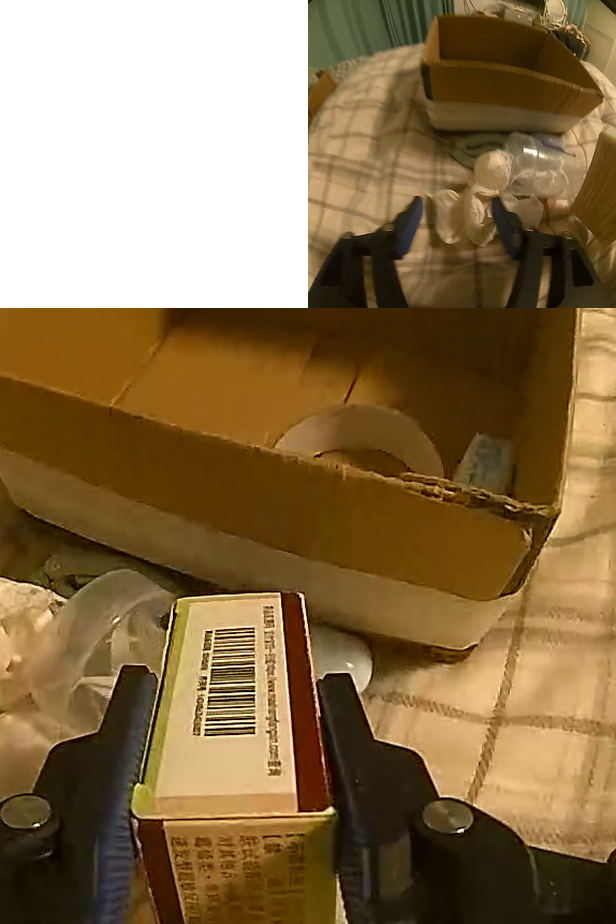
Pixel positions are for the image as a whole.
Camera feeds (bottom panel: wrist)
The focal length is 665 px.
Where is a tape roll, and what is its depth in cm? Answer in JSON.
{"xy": [361, 439], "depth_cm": 31.0}
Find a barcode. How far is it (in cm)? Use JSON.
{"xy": [235, 682], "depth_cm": 11.5}
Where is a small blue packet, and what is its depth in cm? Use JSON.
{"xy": [489, 460], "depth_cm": 25.3}
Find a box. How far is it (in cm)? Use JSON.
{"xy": [280, 399], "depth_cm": 34.8}
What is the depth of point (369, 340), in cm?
36.6
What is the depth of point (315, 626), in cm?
25.9
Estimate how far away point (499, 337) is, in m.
0.329
